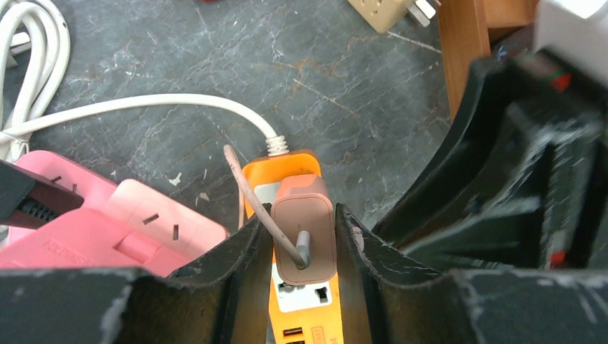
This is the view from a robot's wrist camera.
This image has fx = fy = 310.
the brown plug seen at [302, 226]-the orange socket seen at [305, 294] closer to camera: the brown plug
pixel [178, 15] camera distance: 25 cm
distance camera to pixel [61, 69]: 23 cm
